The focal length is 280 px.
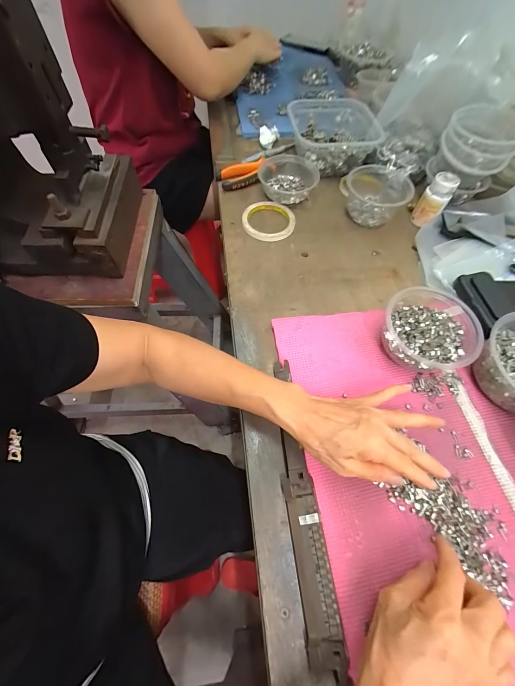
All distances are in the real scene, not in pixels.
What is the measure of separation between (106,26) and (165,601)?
102.7 centimetres

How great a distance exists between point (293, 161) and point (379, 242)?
0.240 m

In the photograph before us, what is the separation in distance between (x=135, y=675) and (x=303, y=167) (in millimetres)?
865

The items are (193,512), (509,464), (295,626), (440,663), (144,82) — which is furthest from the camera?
(144,82)

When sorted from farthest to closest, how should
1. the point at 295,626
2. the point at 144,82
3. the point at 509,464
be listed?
1. the point at 144,82
2. the point at 509,464
3. the point at 295,626

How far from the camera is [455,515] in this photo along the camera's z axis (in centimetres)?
29.9

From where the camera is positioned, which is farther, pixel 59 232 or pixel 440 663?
pixel 59 232

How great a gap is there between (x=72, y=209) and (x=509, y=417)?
2.238 feet

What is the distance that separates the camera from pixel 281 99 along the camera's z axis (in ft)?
2.327

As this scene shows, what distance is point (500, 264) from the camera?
18.73 inches

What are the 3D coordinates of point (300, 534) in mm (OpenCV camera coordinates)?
(44, 197, 286)

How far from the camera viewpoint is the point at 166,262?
2.550ft

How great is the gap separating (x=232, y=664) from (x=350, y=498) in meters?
0.759

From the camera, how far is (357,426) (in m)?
0.269

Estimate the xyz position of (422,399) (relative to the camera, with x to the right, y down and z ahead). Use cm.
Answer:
(21.4, 7.4, 36.0)

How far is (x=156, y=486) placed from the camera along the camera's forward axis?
0.464 metres

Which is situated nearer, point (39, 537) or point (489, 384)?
point (39, 537)

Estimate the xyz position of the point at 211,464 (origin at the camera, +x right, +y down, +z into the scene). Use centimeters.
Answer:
(-8.9, 23.4, 53.5)

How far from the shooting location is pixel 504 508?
306mm

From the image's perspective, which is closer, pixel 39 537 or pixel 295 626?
pixel 39 537

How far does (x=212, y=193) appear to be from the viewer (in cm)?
80.2

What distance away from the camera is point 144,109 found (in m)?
0.680

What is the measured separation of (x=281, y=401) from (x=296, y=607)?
0.653ft
